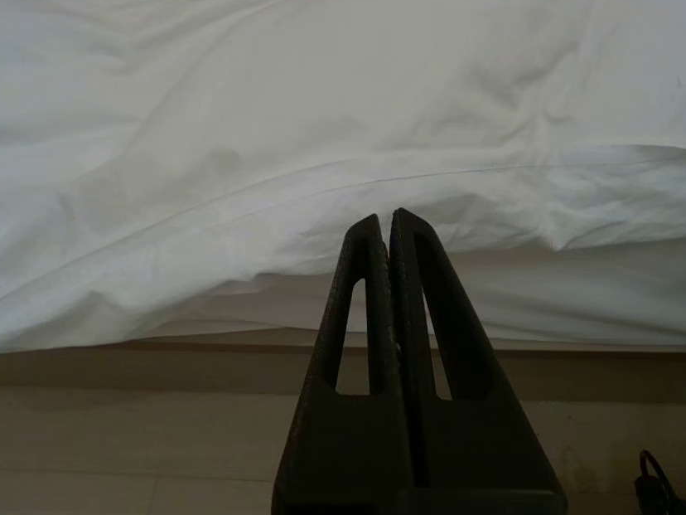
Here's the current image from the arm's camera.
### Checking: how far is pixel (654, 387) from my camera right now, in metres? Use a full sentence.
The estimated depth of pixel (654, 387) from the camera is 0.847 metres.

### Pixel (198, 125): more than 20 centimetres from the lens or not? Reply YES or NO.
YES

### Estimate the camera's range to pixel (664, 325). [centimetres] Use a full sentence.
The z-distance from the camera to pixel (664, 325) is 49.3 centimetres.

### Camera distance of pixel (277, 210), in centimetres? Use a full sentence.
Looking through the camera, pixel (277, 210) is about 27.5 centimetres away.

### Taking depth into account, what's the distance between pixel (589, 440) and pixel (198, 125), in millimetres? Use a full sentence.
Measured in 3D, the distance from pixel (589, 440) to pixel (198, 125) is 764 millimetres.

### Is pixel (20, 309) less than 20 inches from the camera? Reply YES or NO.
YES

